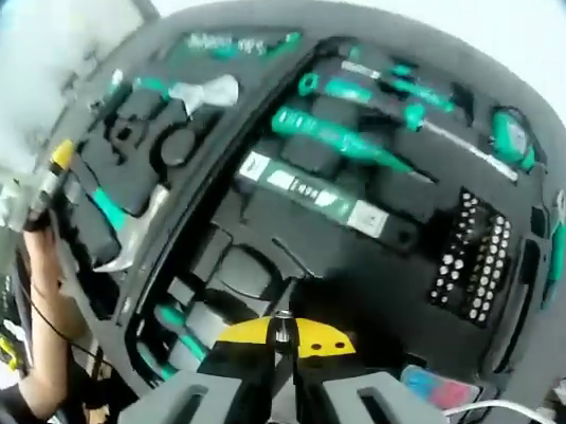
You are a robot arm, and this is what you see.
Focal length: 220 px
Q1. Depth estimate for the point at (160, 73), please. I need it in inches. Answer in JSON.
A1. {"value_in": 7.6}

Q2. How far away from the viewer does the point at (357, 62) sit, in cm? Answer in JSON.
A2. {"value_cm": 14.1}

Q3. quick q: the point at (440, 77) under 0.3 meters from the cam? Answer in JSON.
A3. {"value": true}

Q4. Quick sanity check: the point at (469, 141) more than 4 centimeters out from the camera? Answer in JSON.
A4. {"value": true}

